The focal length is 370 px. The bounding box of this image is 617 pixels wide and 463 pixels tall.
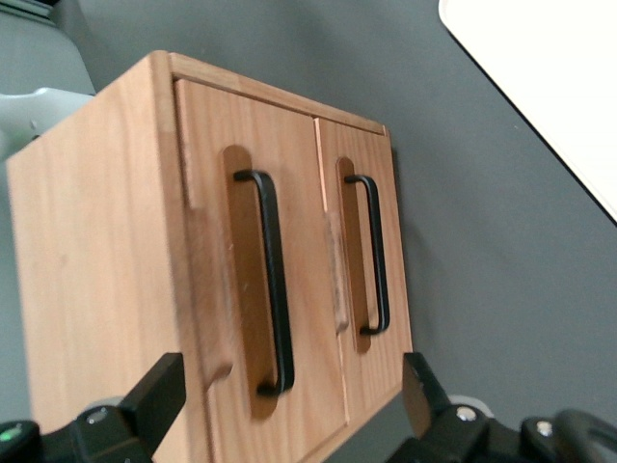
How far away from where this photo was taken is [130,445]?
81mm

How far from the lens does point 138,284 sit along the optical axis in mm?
255

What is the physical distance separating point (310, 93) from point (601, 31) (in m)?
0.359

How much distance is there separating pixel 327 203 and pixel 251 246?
111 millimetres

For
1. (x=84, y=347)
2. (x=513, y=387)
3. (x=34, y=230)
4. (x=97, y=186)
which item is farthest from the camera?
(x=513, y=387)

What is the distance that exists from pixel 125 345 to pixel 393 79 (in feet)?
1.433

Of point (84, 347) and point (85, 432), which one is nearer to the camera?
point (85, 432)

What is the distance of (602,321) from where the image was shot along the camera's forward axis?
1.239ft

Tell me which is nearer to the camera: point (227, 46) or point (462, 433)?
point (462, 433)

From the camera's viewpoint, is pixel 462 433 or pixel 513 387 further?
pixel 513 387

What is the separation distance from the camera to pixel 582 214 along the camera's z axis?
38.0cm

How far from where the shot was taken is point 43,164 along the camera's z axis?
0.343 meters

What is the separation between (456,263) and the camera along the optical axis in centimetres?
46.7

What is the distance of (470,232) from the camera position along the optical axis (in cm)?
45.2

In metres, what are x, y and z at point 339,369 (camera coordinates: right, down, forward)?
(0.026, 0.136, 0.364)

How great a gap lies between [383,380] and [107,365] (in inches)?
11.31

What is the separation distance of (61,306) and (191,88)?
9.38 inches

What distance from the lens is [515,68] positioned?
0.401 meters

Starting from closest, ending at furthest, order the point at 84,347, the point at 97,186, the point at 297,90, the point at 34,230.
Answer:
1. the point at 97,186
2. the point at 84,347
3. the point at 34,230
4. the point at 297,90

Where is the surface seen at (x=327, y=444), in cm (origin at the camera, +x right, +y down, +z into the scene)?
(1.3, 19.7, 34.3)

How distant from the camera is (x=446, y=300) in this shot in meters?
0.478

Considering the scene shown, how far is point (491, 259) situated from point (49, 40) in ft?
3.807

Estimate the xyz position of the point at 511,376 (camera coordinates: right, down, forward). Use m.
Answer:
(0.236, 0.172, 0.437)
